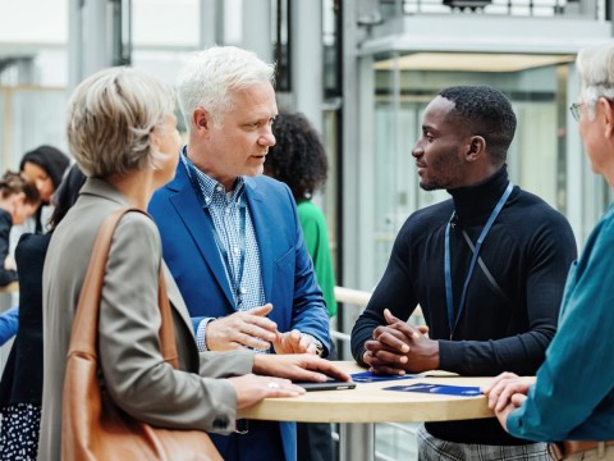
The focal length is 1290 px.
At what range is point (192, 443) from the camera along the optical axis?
226cm

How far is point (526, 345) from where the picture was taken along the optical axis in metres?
2.78

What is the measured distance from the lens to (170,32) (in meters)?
10.6

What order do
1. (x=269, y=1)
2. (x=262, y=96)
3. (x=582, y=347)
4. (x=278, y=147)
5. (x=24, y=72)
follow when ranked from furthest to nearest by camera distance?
(x=24, y=72)
(x=269, y=1)
(x=278, y=147)
(x=262, y=96)
(x=582, y=347)

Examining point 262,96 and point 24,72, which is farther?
point 24,72

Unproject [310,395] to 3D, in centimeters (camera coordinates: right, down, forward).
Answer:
(1, 32, 253)

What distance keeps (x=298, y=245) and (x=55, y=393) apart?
101cm

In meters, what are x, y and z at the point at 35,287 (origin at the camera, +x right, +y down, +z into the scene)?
(-0.92, 0.19, 4.39)

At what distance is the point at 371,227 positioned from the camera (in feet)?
33.1

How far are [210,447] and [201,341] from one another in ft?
1.60

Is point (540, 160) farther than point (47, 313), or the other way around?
point (540, 160)

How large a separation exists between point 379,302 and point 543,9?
23.0 feet

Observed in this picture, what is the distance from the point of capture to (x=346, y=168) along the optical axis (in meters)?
10.2

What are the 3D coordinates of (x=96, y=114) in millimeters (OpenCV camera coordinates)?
(-375, -206, 2307)

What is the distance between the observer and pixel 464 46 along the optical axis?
944cm

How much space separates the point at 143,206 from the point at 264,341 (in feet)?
1.51

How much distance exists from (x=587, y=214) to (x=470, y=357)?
7.22 metres

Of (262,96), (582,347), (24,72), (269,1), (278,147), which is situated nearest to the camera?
(582,347)

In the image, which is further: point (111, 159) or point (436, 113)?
point (436, 113)

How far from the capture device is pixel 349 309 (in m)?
9.18

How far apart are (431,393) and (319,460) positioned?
158 centimetres

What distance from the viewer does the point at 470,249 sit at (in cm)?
297

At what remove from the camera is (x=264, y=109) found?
9.76 ft
